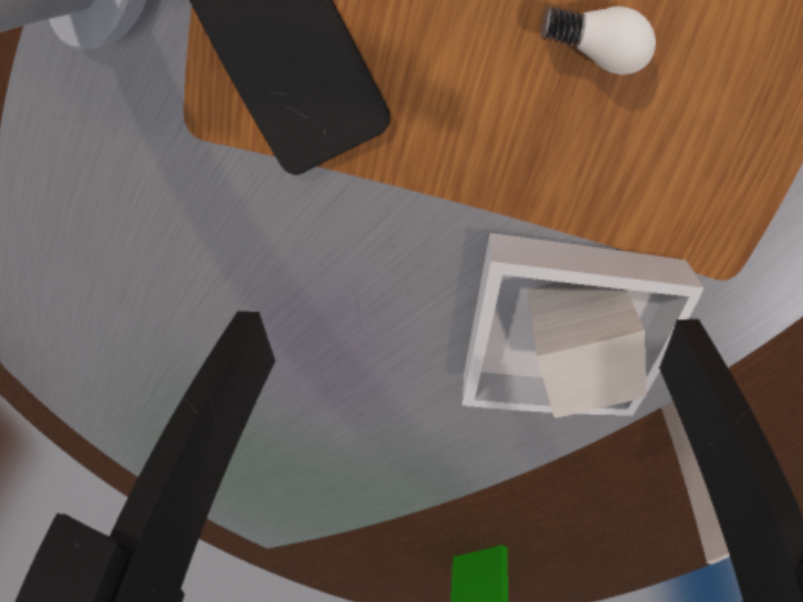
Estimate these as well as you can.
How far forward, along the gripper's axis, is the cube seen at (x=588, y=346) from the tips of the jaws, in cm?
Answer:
8.3 cm
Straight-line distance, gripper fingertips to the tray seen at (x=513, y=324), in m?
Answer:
0.184 m
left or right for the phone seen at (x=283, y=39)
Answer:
left
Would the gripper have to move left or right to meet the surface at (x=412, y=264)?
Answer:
left
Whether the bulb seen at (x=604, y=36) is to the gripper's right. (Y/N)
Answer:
Y
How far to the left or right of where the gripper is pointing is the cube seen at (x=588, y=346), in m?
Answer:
right: 0.062 m
